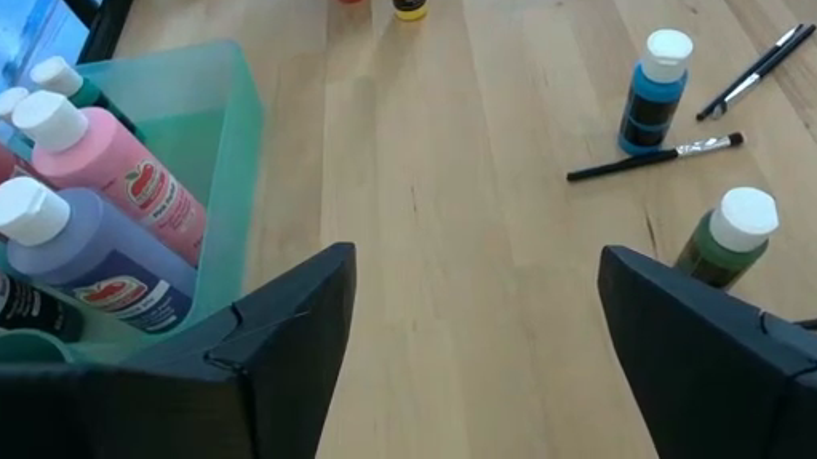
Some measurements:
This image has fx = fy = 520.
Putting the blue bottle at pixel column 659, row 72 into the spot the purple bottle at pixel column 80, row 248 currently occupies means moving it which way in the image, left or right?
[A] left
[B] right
A

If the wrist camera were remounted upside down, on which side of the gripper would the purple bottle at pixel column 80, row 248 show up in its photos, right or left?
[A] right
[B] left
A

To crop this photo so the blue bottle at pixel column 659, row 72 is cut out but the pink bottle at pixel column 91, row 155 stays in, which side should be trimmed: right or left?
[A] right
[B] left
A

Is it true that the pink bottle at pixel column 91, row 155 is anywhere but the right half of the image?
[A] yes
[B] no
A

